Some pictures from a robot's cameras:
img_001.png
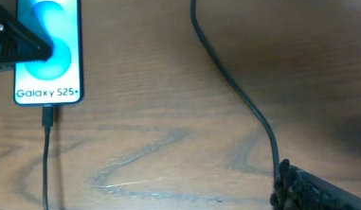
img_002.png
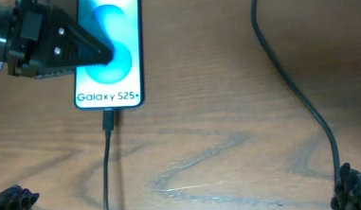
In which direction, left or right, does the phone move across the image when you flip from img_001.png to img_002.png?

Right

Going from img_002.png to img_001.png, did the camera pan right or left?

Right

